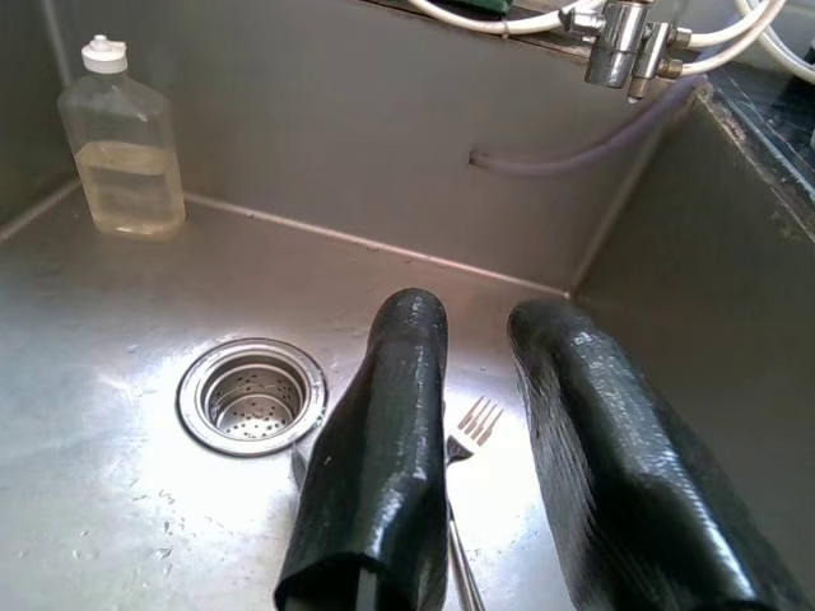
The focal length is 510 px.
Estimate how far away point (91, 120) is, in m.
0.39
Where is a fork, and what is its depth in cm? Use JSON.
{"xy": [476, 425], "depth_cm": 38.8}
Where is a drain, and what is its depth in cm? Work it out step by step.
Location: (252, 395)
Endpoints: (178, 397), (325, 397)
Size in pixels = 325 - 178 = 147 px
Actual size ≈ 10.4 cm
Depth = focal length × actual size / size in pixels = 510 × 10.4 / 147 = 36.1 cm
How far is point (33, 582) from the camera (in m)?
0.27
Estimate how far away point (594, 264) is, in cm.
47.2
